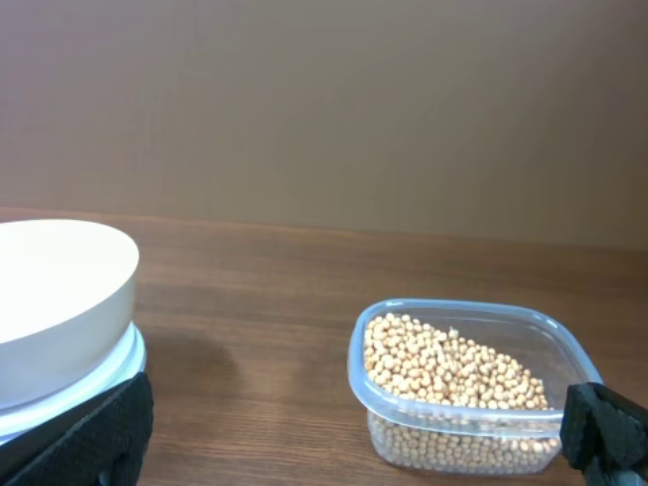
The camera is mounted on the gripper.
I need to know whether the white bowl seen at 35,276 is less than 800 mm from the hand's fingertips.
Yes
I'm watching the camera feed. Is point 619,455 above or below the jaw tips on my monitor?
Below
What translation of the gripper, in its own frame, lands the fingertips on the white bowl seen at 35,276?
269 mm to the left, 99 mm down, 234 mm forward
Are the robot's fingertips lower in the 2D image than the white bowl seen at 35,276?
Yes
